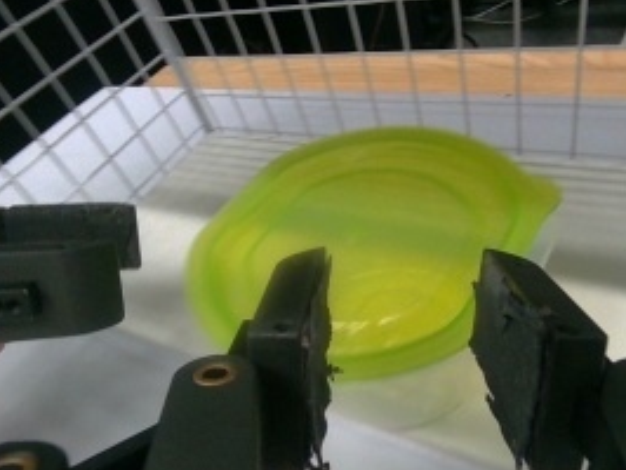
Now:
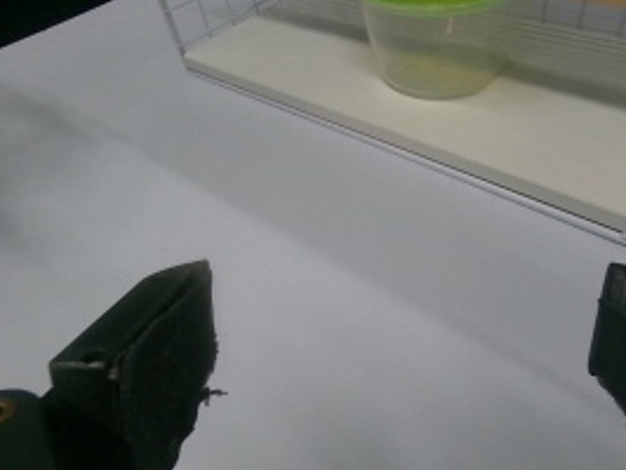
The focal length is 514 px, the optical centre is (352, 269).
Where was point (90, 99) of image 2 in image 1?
out of view
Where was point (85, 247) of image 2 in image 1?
out of view
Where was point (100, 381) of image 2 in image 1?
on the gripper
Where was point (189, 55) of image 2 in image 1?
hidden
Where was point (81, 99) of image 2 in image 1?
out of view
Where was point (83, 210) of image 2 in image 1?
out of view
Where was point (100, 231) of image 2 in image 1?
out of view
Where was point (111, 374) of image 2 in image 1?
on the gripper
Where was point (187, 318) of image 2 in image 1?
on the gripper
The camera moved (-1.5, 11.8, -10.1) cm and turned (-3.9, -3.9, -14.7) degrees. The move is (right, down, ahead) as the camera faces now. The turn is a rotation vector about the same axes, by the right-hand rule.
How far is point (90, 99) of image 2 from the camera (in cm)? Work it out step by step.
Match in image 1: out of view, so can't triangulate
Estimated depth ≈ 38.7 cm
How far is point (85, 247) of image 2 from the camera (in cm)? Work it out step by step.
Match in image 1: out of view, so can't triangulate
Estimated depth ≈ 27.3 cm
